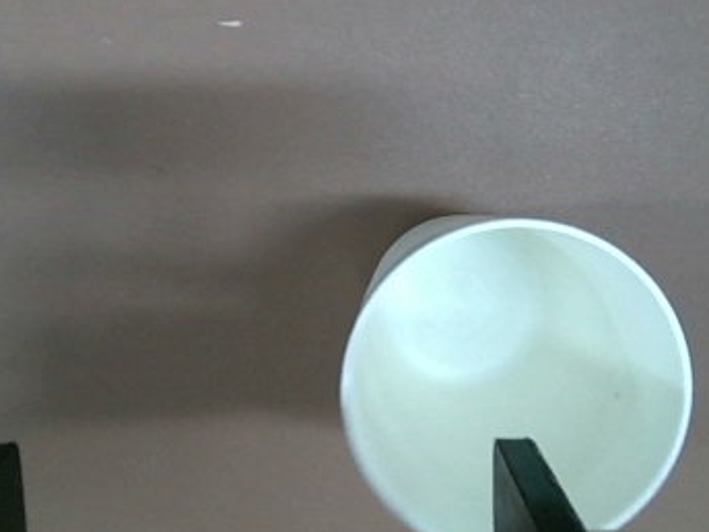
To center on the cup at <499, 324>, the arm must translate right.
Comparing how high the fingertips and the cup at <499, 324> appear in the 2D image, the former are lower.
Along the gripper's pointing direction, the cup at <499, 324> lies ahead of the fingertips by 3.3in.
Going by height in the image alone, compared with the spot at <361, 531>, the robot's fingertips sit higher.
